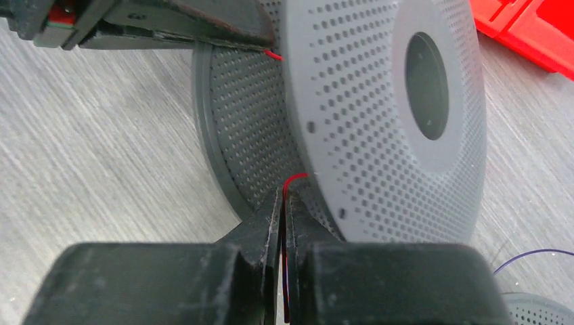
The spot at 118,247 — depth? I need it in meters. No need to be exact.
Its depth is about 0.03m.
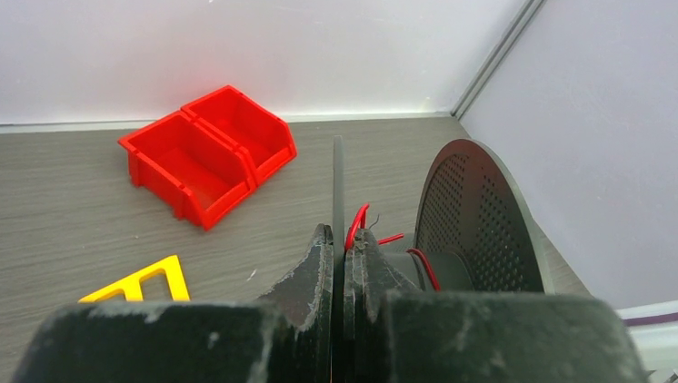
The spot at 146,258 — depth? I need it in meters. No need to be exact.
Its depth is about 0.57m.
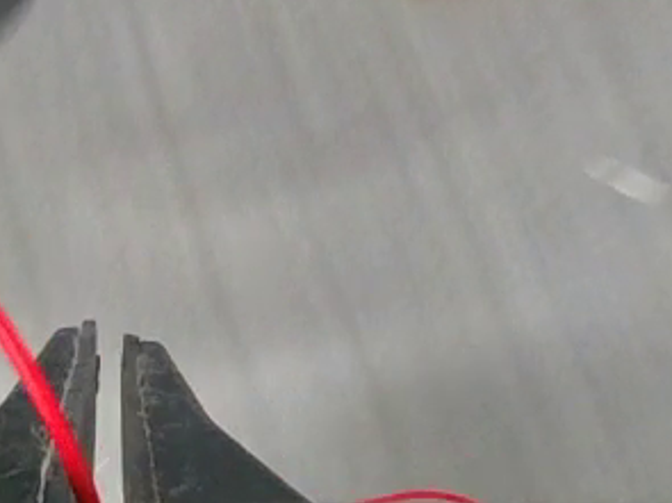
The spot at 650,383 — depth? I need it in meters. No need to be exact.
Its depth is about 0.34m.
